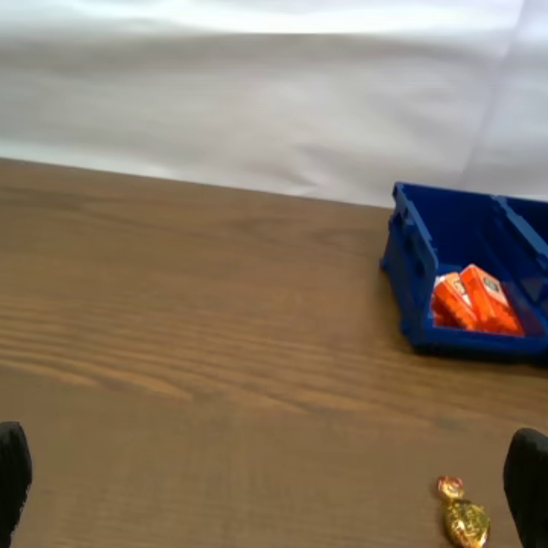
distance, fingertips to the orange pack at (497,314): 33.2 cm.
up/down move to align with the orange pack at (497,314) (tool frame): 11.9 cm down.
